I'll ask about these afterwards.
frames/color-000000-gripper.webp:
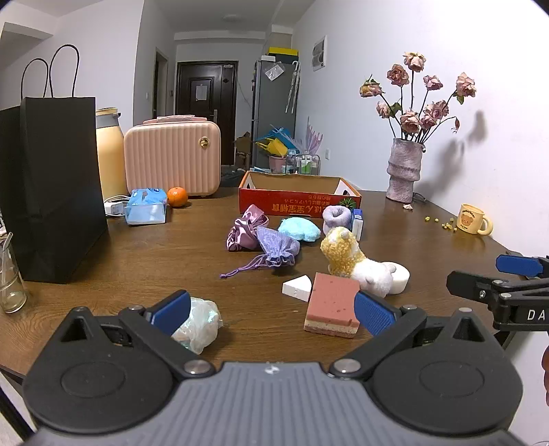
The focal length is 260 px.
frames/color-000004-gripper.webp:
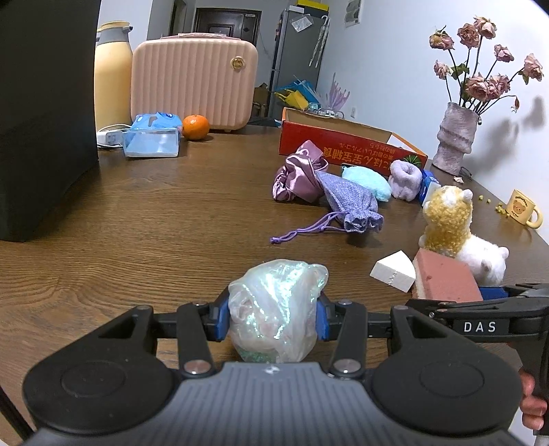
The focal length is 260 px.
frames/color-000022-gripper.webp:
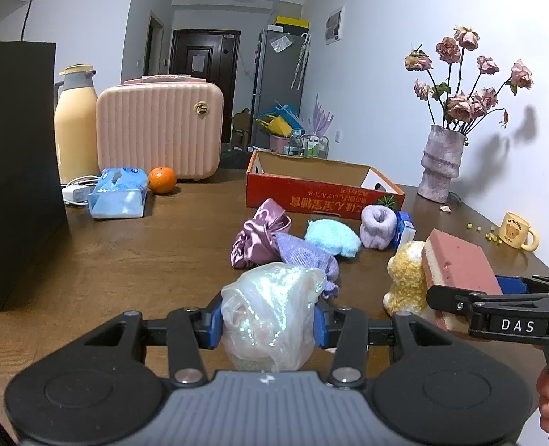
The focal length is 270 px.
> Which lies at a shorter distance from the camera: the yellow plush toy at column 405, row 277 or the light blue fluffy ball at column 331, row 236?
The yellow plush toy
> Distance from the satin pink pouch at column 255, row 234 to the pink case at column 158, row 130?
1.2 feet
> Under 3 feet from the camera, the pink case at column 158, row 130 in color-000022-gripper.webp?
Yes
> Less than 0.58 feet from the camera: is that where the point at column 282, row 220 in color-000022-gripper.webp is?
No
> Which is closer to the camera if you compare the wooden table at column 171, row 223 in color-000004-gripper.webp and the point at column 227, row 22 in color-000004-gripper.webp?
The wooden table at column 171, row 223 in color-000004-gripper.webp
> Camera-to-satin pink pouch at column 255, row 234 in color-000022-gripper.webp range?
1.1 feet
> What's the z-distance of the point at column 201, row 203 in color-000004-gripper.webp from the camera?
1.0 feet
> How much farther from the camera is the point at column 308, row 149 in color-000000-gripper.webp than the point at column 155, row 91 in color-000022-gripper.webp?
7.2 feet
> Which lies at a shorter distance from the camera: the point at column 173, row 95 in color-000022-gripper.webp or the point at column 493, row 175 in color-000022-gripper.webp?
The point at column 173, row 95 in color-000022-gripper.webp
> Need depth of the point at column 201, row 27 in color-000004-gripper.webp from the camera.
11.2 feet
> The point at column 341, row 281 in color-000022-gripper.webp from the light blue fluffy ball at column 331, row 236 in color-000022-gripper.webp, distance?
0.2 feet
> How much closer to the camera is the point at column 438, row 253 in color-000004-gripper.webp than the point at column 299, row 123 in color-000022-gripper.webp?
7.3 feet
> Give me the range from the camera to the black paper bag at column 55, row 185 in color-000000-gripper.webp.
1.0 feet
